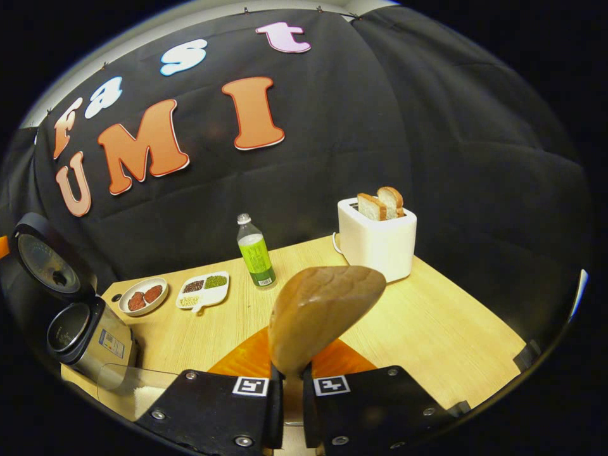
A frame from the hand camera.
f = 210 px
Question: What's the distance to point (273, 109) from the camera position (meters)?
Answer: Roughly 0.519 m.

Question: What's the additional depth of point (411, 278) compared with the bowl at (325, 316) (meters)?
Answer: About 0.317 m further away.

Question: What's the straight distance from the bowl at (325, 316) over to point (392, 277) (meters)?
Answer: It's about 0.358 m.

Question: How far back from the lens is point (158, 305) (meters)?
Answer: It's 0.426 m away.

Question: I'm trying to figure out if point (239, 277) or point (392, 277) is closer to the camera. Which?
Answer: It looks like point (392, 277) is nearer.

